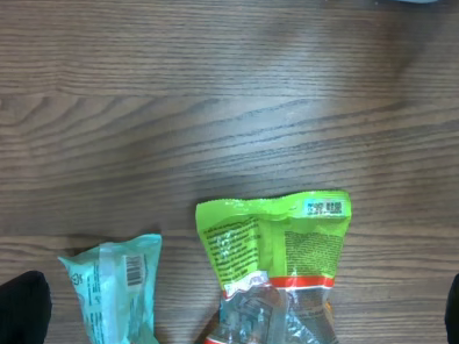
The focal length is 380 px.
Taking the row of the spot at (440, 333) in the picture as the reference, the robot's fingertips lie above it.
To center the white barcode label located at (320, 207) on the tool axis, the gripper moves 7 cm to the right and 12 cm down.
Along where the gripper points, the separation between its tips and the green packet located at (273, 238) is 19 cm.
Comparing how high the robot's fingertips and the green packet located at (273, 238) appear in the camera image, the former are lower.
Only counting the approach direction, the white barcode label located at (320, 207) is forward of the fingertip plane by 22 cm.
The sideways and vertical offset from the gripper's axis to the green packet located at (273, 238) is 3 cm to the right and 13 cm down.
